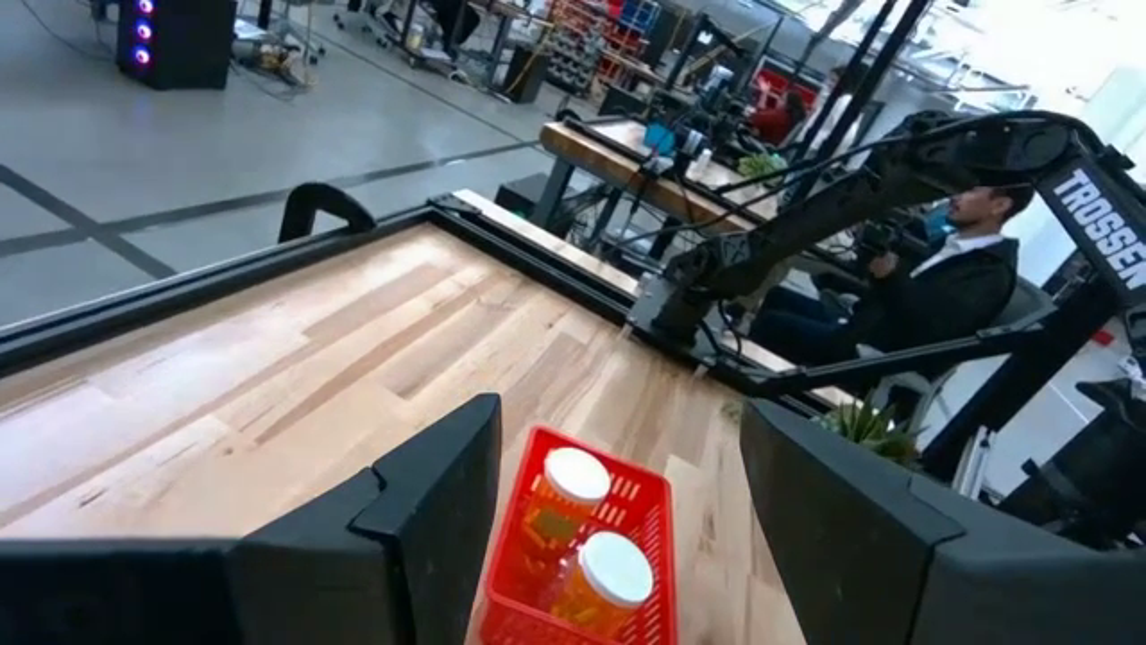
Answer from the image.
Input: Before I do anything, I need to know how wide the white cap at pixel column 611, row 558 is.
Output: About 0.045 metres.
